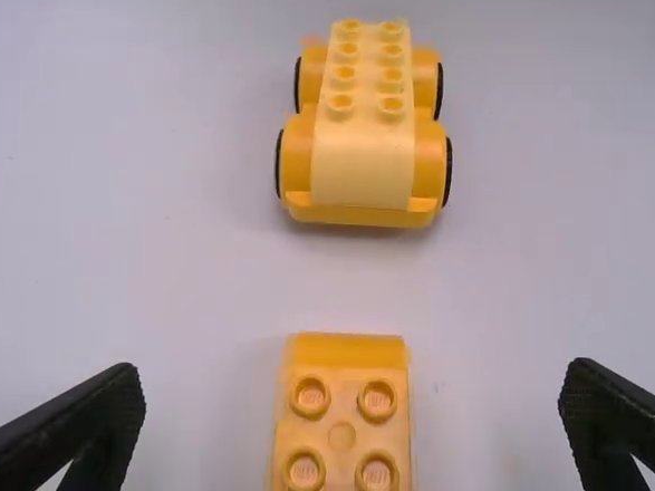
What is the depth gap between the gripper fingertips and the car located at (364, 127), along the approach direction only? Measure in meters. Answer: Only counting the approach direction, the car located at (364, 127) is forward of the fingertip plane by 0.067 m.
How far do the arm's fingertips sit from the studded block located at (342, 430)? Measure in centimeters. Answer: Straight-line range from the fingertips to the studded block located at (342, 430): 1.2 cm.
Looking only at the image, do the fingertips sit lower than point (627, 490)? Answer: No.
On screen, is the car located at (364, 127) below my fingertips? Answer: No.
